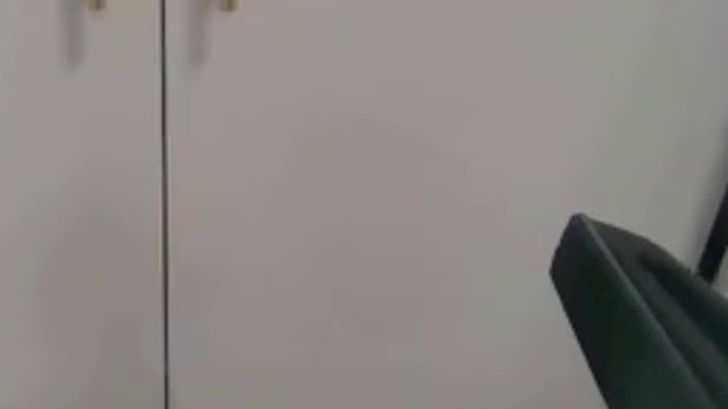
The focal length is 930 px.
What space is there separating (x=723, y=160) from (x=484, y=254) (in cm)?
17.6

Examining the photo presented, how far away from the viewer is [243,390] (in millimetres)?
795

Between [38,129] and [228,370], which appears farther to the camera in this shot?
[228,370]

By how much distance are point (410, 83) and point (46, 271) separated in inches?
12.12

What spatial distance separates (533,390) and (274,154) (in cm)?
32.9

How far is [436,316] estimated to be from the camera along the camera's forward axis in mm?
782

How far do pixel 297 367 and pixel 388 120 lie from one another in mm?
235

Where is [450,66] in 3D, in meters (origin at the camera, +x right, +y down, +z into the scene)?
(0.054, -0.092, 0.667)

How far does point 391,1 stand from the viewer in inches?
25.01

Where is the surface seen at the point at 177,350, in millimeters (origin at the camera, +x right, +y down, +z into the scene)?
(-155, 122, 761)

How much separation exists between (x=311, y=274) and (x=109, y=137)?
195 millimetres

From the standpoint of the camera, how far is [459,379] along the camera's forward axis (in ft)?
2.696

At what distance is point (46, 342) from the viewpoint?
0.734m

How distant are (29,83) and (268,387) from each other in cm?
33.6

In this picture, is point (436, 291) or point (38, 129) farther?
point (436, 291)

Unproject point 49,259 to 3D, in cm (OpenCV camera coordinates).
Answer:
(-24.3, 4.2, 69.3)

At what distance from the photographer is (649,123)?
0.716 meters

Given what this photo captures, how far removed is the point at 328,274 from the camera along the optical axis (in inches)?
29.24

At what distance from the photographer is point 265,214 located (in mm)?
705

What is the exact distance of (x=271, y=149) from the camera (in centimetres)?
67.7
